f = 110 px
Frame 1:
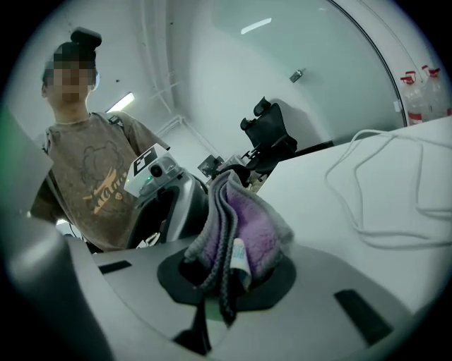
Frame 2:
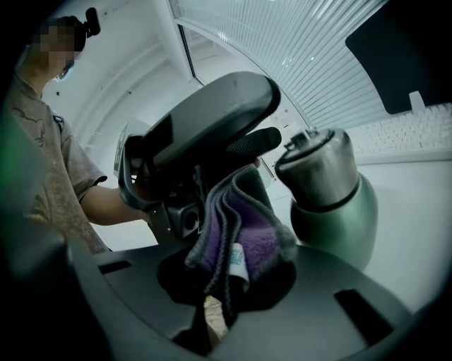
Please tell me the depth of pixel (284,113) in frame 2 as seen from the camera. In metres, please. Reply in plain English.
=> Along the camera's viewing axis, pixel (284,113) in frame 2 is 1.56 m out.
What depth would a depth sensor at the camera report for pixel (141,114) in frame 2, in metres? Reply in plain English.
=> The range from the camera to pixel (141,114) in frame 2 is 1.50 m.
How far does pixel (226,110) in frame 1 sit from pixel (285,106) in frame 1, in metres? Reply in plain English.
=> The distance separating pixel (285,106) in frame 1 and pixel (226,110) in frame 1 is roughly 1.16 m.
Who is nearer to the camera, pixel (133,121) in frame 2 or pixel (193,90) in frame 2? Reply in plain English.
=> When pixel (133,121) in frame 2 and pixel (193,90) in frame 2 are compared by distance to the camera, the closer is pixel (133,121) in frame 2.
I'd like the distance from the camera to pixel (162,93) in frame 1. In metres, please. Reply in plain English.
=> The distance from the camera to pixel (162,93) in frame 1 is 2.30 m.
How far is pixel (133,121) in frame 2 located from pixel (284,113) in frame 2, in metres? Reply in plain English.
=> The distance of pixel (133,121) in frame 2 from pixel (284,113) in frame 2 is about 2.12 m.
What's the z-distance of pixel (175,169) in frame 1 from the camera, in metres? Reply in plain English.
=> Pixel (175,169) in frame 1 lies at roughly 0.14 m from the camera.
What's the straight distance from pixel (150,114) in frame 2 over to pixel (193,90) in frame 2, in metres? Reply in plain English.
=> The 3D distance between pixel (150,114) in frame 2 and pixel (193,90) in frame 2 comes to 0.87 m.
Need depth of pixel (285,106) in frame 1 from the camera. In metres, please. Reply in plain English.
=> Looking through the camera, pixel (285,106) in frame 1 is about 1.16 m away.
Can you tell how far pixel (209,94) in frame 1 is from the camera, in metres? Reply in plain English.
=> The camera sees pixel (209,94) in frame 1 at a depth of 1.85 m.
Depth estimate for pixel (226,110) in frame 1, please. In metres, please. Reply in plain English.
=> In camera coordinates, pixel (226,110) in frame 1 has a depth of 1.91 m.
